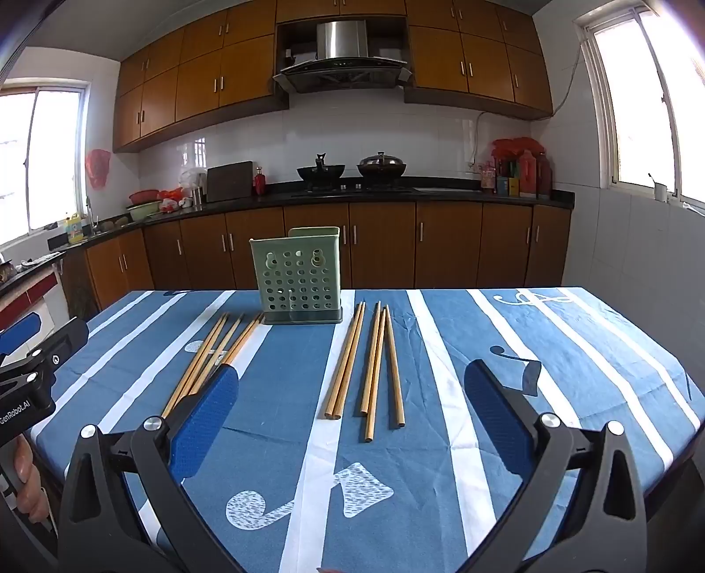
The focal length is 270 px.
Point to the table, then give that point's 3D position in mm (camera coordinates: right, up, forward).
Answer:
(573,352), at (331, -99, 299)

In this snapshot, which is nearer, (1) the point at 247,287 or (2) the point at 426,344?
(2) the point at 426,344

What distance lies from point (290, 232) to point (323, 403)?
0.901 feet

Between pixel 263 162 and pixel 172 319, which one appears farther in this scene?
pixel 263 162

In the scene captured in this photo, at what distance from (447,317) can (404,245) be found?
3.737ft

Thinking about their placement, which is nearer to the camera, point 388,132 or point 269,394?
point 269,394

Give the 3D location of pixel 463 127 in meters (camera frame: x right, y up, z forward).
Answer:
(0.864, 1.229, 1.722)

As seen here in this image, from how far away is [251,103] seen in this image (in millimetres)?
1448

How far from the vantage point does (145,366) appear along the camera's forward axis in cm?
30.3

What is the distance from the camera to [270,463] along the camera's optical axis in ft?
0.64

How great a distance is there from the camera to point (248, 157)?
187.4 centimetres

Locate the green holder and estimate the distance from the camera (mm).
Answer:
(299,277), 398 mm

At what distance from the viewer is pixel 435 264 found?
5.130ft

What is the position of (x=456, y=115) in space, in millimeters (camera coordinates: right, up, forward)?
(807, 1321, 1689)

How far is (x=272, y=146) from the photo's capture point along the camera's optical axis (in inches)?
72.47

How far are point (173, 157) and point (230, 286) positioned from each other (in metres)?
1.43

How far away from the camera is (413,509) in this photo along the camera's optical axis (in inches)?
5.97

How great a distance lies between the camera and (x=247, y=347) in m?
0.37

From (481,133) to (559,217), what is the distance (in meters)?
0.89
